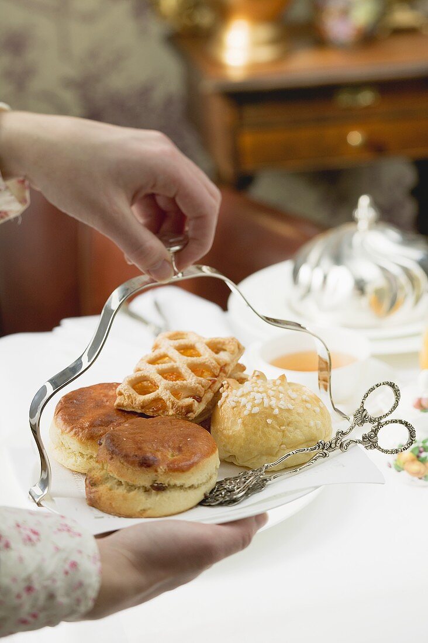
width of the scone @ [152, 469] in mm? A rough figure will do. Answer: 82
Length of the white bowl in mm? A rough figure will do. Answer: 94
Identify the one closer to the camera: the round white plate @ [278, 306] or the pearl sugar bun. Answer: pearl sugar bun
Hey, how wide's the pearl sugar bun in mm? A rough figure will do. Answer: 78
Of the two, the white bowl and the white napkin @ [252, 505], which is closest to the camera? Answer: white napkin
